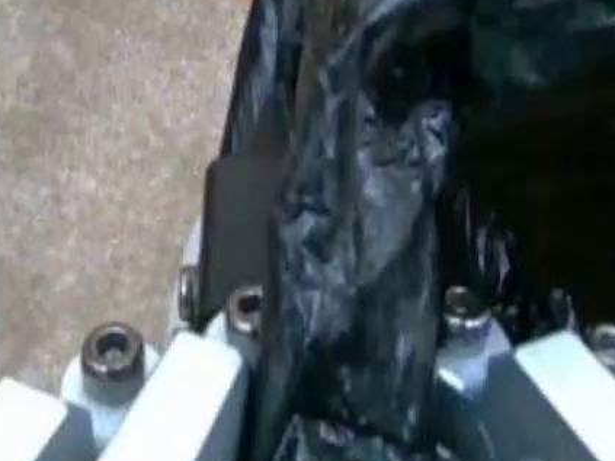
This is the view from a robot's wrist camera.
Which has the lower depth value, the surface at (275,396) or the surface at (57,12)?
The surface at (275,396)
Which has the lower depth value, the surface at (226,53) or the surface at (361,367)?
The surface at (361,367)
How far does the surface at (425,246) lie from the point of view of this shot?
9.5 cm
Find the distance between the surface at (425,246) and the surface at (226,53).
52.3 cm
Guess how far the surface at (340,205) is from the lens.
9.4 cm
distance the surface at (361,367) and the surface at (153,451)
2.8 cm
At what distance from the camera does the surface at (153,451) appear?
8.0 cm
